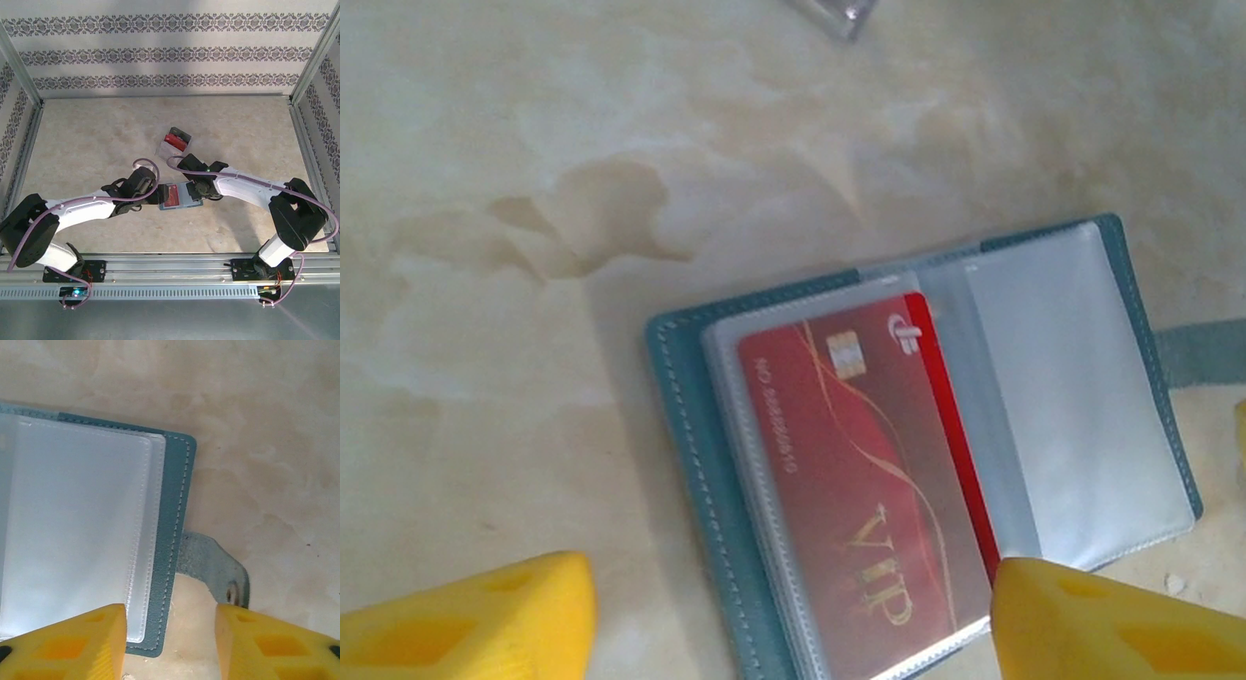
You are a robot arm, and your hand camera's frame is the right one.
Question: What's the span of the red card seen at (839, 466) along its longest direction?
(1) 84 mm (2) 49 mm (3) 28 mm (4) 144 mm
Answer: (1)

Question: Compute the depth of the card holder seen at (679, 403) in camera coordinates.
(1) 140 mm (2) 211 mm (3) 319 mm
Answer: (1)

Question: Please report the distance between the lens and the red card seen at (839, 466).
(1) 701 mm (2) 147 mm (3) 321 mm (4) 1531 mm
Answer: (2)

